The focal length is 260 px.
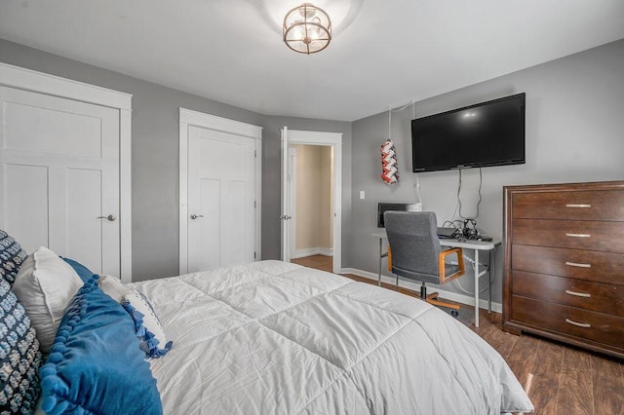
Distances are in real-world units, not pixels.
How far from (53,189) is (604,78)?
467 cm

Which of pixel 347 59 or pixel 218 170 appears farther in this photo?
pixel 218 170

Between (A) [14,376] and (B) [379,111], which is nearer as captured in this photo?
(A) [14,376]

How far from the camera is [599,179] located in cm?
217

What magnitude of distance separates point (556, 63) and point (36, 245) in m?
4.74

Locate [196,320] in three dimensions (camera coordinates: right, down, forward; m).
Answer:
(-0.49, 0.48, 1.13)

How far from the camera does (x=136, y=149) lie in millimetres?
2689

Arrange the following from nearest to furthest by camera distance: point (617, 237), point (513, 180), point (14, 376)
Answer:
point (14, 376)
point (617, 237)
point (513, 180)

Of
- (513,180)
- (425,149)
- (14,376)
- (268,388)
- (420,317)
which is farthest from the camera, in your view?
(425,149)

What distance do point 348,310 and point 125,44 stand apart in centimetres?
260

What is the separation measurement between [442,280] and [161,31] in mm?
3001

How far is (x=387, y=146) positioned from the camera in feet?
11.2

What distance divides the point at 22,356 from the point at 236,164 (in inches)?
119

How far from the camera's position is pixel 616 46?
2.09m

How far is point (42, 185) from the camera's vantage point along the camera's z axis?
7.23 feet

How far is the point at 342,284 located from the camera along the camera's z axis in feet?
5.21

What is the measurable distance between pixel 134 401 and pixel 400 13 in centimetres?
229

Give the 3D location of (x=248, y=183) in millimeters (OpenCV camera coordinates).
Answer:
(-861, -322, 3561)

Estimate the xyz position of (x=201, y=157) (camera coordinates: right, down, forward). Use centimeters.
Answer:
(-132, -60, 315)

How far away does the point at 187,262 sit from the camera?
304 centimetres

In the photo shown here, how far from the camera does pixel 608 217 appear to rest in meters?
1.84

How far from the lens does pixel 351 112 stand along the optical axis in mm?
3670
